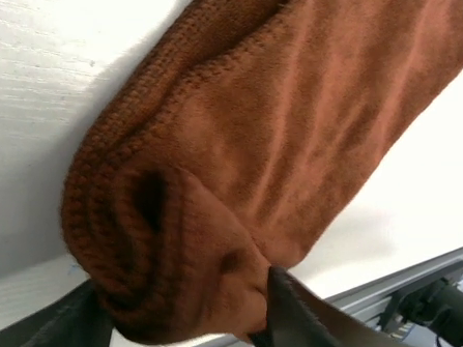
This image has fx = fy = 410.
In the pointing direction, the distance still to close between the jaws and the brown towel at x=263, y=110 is 52 mm.
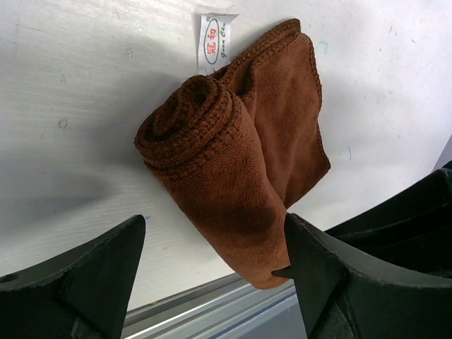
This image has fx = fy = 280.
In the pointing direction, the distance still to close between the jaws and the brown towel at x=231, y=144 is 16 mm.
